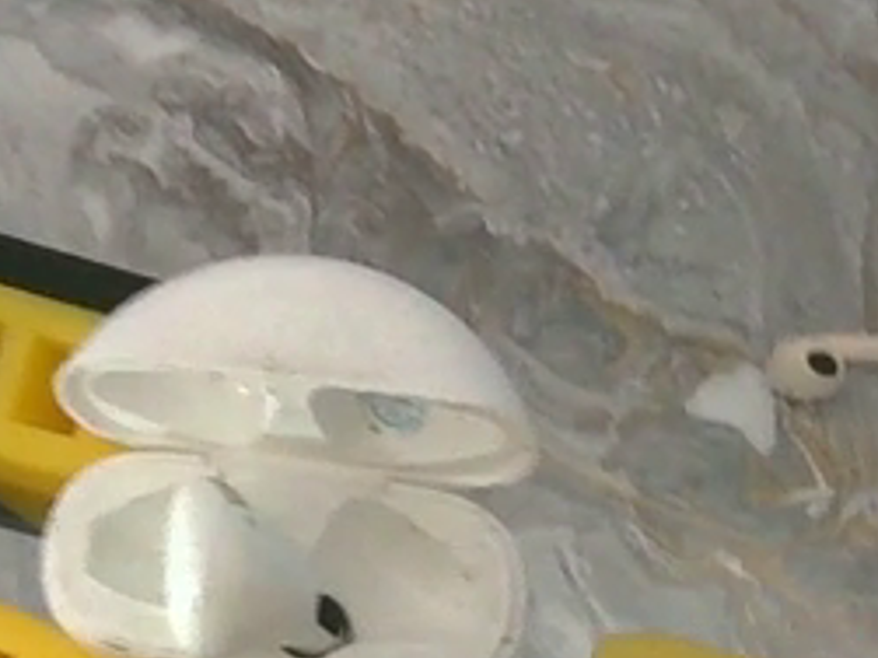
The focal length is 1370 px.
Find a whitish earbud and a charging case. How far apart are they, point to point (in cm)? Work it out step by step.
Whitish earbud: at (246, 593), depth ≈ 12.8 cm
Charging case: at (316, 386), depth ≈ 12.8 cm
Offset across the image ≈ 2.0 cm
Depth offset = 12.8 - 12.8 = 0.0 cm
Straight-line distance = √(offset across the image² + depth offset²) = √(2.0² + 0.0²) = 2.0 cm
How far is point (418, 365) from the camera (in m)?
0.127
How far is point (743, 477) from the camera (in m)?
0.307
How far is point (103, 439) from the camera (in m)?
0.153
